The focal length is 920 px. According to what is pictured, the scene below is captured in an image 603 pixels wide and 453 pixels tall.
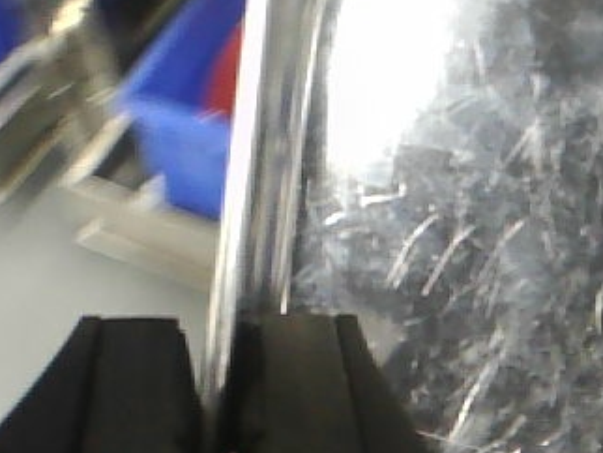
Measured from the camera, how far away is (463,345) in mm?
172

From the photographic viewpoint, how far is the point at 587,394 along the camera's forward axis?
0.575 feet

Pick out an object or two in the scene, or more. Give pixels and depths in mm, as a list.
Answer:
- steel tray (521, 165): 176 mm

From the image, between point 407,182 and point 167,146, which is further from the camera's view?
point 167,146

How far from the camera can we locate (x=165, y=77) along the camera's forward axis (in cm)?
102.8

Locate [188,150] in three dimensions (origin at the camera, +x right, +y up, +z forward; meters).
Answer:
(-0.124, 0.082, 1.010)

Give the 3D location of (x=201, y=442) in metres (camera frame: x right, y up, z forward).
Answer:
(-0.011, -0.023, 0.104)

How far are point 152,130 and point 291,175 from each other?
86.9 cm

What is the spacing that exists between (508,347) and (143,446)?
9.5 cm

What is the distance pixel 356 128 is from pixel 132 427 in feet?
0.29

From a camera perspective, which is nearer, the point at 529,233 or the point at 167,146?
the point at 529,233

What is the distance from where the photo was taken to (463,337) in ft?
0.56

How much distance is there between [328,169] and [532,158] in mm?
38

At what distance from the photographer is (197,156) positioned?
101.5 centimetres

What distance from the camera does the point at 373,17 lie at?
0.18 meters

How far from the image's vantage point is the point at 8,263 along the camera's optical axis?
1.22 m

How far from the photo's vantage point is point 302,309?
0.17m
